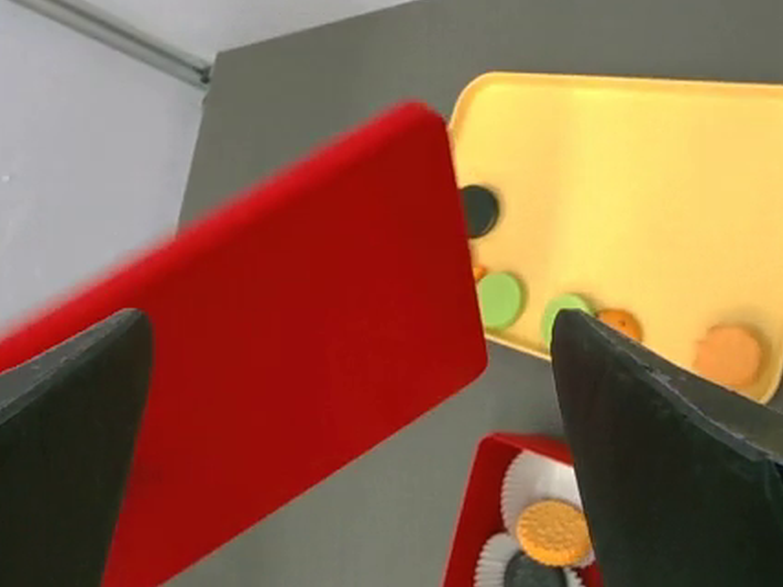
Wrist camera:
Which way, right or left, would I slide the gripper in a photo edit to move it toward the orange cookie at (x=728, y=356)?
=> right
Poking the orange cookie so it moves away from the image's vertical centre line: left or right side?
=> left
